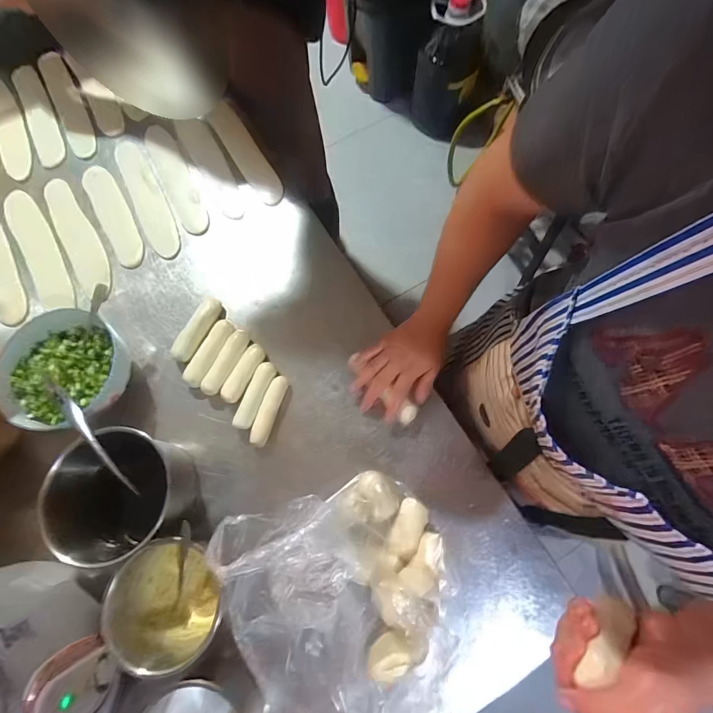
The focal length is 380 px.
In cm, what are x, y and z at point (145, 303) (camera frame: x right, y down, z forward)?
(-35.9, -9.1, 64.2)

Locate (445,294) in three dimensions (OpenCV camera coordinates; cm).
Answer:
(11.8, -8.1, 49.8)

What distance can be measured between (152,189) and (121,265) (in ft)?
0.547

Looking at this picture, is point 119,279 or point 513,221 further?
point 119,279

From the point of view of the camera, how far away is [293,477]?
600mm

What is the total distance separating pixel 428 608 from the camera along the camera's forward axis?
42.5 cm

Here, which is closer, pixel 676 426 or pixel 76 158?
pixel 676 426

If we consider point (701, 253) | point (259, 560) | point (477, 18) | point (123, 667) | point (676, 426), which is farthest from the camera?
point (477, 18)

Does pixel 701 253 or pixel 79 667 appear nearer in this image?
pixel 701 253

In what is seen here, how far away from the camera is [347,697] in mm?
436

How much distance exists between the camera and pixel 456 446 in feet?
1.802

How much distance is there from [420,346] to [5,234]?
0.785m

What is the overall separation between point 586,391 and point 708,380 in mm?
63

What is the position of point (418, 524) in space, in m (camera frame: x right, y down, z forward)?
(0.082, 0.223, 0.499)

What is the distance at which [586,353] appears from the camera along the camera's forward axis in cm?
22.5

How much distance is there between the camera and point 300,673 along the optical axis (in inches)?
18.04

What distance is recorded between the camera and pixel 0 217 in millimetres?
719

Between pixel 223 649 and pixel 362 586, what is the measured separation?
19.7 cm

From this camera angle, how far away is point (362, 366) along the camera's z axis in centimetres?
55.4

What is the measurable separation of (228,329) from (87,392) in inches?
8.24

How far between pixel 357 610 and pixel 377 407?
25.4 cm

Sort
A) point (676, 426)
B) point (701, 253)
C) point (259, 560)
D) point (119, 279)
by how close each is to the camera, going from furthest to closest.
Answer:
point (119, 279), point (259, 560), point (676, 426), point (701, 253)

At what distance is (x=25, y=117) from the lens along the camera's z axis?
2.490 feet
